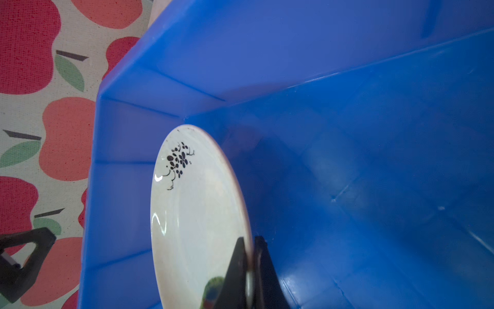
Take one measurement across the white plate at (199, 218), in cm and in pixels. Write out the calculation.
Real size ≈ 11.6 cm
Edge pixels: (189, 125), (206, 284)
Size in the image = √((206 − 189)² + (284 − 125)²) = 160 px
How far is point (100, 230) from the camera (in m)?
0.169
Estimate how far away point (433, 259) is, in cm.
8.8
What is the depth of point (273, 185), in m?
0.148
